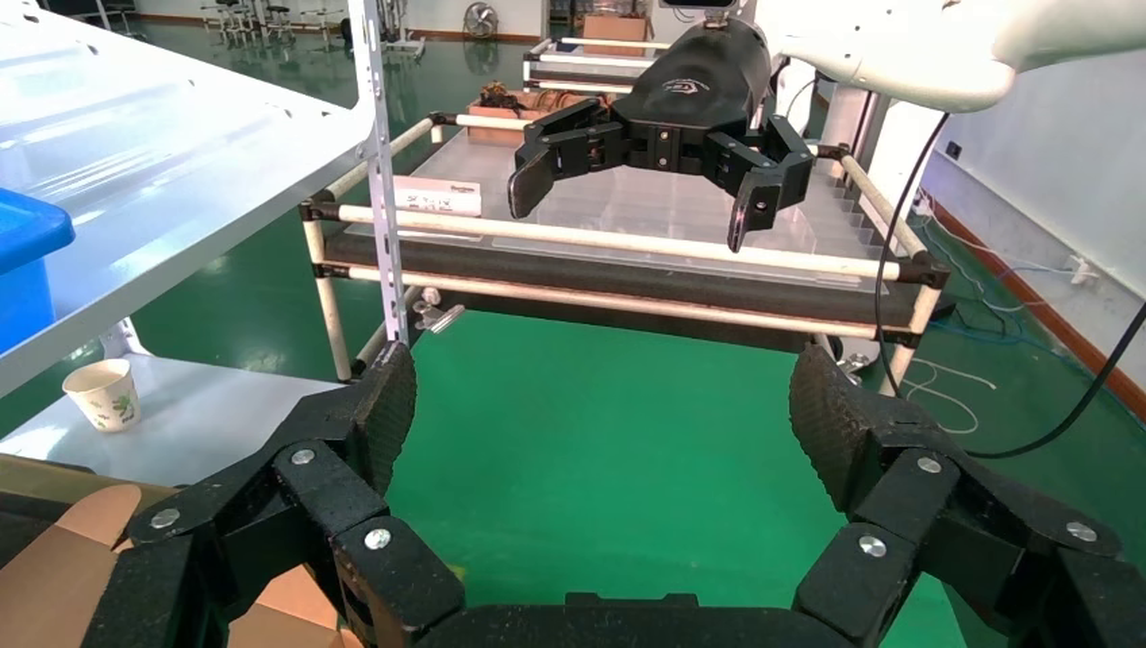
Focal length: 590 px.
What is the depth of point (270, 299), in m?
2.351
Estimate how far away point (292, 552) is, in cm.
10.4
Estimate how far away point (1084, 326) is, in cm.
216.6
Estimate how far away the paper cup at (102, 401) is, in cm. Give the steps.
Real span ≈ 9.5 cm
Edges: (93, 364), (110, 431)
Span in the image = √((110 - 93)² + (431 - 364)²) = 69 px
Depth = focal length · real span / span in the image = 590 · 9.5 / 69 = 81.2 cm
